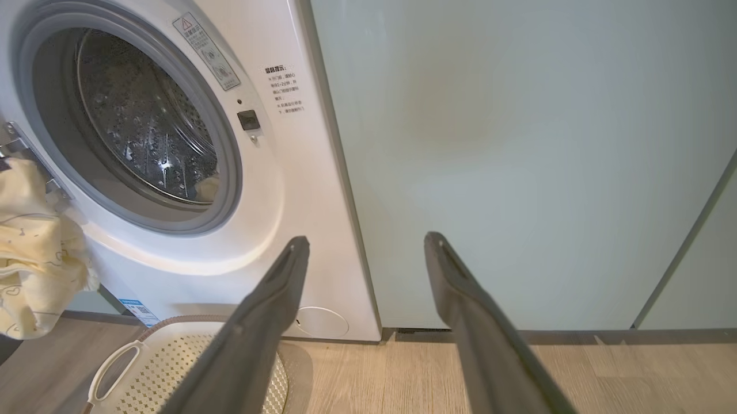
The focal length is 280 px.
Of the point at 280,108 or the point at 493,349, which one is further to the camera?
the point at 280,108

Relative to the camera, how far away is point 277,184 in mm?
369

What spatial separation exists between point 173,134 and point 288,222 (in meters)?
0.478

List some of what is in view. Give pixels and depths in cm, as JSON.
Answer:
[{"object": "pale cabinet", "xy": [517, 144], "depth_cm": 28.7}]

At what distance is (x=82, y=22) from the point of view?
28.4cm

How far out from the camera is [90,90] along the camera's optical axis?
0.452 metres

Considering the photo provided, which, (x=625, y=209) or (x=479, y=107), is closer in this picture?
(x=479, y=107)

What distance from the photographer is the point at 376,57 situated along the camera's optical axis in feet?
0.837

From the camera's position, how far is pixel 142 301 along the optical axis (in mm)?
598

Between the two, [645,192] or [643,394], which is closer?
[645,192]

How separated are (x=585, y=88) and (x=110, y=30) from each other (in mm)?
485

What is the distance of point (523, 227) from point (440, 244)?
30.3 centimetres

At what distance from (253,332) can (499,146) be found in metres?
0.293

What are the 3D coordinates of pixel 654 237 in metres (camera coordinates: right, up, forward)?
(0.359, -0.037, 0.330)

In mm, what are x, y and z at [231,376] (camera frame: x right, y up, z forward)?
(-28, -35, 57)

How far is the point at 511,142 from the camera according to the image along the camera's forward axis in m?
0.286

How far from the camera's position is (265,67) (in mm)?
272

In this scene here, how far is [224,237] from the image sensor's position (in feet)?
1.496
